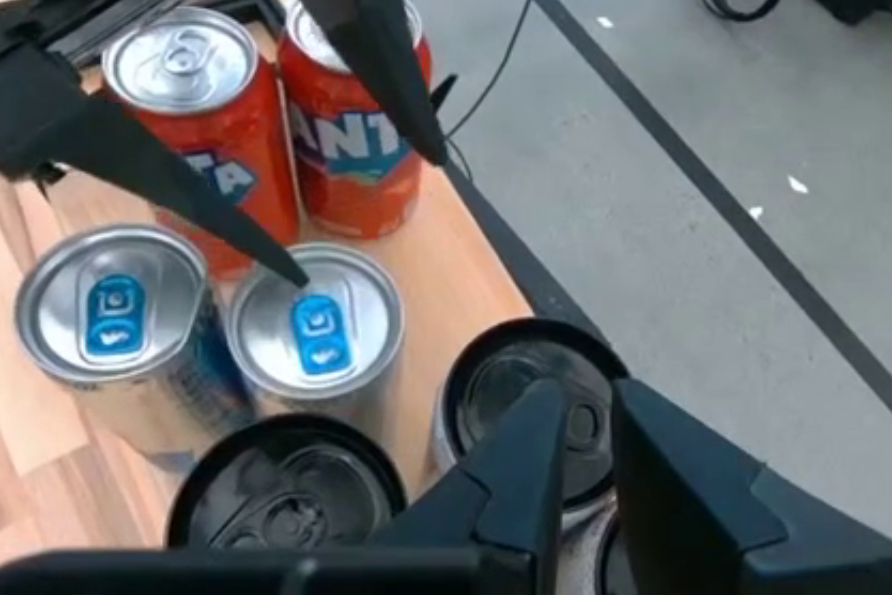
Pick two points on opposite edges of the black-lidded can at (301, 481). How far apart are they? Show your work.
Actual size ~ 5.0 cm
Endpoints: (187, 481), (401, 481)
Size in the image = 401 - 187 = 214 px
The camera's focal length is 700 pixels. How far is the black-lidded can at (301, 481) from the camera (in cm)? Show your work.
Distance from the camera = focal length * actual size / size in the image = 700 * 5.0 / 214 = 16.4 cm
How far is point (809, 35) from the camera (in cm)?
216.9
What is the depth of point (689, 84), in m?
1.963
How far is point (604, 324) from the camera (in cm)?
152.9
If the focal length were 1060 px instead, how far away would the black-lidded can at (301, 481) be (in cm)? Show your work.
Distance from the camera = focal length * actual size / size in the image = 1060 * 5.0 / 214 = 24.8 cm
